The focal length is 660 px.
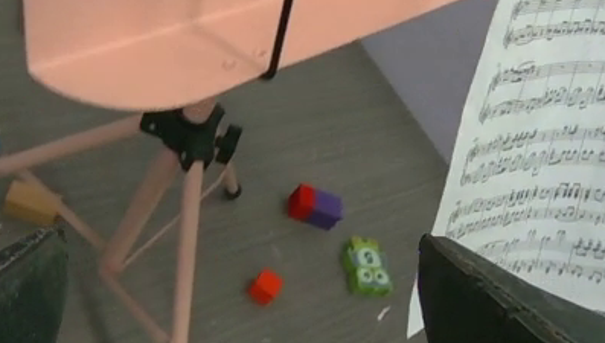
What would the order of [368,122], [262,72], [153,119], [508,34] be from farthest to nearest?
[368,122] → [153,119] → [508,34] → [262,72]

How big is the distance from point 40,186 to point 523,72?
481mm

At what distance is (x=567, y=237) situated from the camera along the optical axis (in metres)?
0.463

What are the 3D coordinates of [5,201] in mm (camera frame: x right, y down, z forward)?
(-292, 30, 626)

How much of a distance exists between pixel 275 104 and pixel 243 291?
307mm

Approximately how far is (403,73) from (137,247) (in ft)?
1.974

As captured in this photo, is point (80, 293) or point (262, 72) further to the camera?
point (80, 293)

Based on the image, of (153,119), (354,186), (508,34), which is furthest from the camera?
(354,186)

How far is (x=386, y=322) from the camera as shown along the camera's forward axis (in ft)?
2.611

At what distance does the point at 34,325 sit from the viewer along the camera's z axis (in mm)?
123

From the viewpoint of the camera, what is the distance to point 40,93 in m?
0.741

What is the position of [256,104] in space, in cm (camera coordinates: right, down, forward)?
(-6.5, -9.3, 91.0)

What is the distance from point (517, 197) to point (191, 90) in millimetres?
315

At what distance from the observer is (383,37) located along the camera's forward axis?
1136 mm

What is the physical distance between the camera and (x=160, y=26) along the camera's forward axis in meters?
0.201

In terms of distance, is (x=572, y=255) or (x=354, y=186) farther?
(x=354, y=186)

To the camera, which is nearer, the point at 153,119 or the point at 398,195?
the point at 153,119

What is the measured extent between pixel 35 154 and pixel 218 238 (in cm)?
28.3

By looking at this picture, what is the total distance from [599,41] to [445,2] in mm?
177

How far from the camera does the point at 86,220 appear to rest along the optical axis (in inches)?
26.69

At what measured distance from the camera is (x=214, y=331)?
678 millimetres

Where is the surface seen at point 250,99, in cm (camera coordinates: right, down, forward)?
(-7.3, -9.9, 90.9)

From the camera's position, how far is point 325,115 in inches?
38.04
